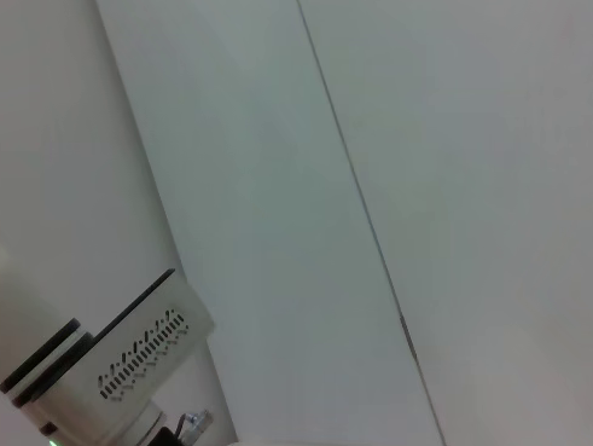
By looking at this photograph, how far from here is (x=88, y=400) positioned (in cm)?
47.5

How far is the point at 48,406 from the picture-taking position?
18.56 inches

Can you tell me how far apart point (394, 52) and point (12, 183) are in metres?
0.556

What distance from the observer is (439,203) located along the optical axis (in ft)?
2.360

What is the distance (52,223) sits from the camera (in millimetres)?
1008

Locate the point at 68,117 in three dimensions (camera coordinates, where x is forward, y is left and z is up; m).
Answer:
(1.043, 0.328, 0.151)

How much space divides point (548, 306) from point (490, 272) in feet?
0.200

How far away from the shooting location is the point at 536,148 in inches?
24.74

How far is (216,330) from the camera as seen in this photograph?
108.4cm

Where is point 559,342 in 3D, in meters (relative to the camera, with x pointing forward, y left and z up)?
(0.663, -0.233, -0.106)

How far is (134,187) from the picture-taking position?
110.3 cm

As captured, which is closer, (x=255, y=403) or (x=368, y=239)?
(x=368, y=239)

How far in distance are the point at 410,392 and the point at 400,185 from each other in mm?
236

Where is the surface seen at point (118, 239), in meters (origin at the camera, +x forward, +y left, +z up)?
(1.073, 0.261, -0.025)

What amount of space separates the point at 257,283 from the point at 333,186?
21.8 centimetres

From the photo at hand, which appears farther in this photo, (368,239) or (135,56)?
(135,56)

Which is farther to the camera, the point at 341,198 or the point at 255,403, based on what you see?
the point at 255,403

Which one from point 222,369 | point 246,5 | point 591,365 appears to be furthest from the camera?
point 222,369

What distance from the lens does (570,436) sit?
68.2 centimetres

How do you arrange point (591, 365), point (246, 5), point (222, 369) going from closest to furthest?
point (591, 365) < point (246, 5) < point (222, 369)

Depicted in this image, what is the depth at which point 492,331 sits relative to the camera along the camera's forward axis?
28.13 inches

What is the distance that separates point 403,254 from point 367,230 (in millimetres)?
52

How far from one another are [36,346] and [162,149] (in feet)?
2.041
